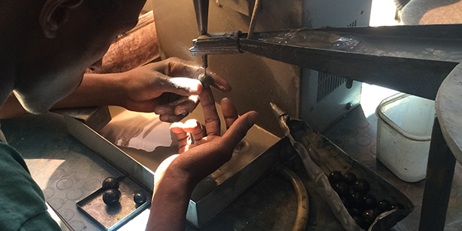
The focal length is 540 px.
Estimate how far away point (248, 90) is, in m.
1.400
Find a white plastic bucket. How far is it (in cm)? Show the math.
Position in the image: (405, 135)
Opposite edges: (403, 93), (405, 180)
Size in pixels = √((405 - 403)² + (180 - 93)²) = 87 px
True size ≈ 20.0 cm
Depth = focal length · true size / size in pixels = 540 · 20.0 / 87 = 124.1 cm
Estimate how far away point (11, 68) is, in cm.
80.6
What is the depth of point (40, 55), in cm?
82.0
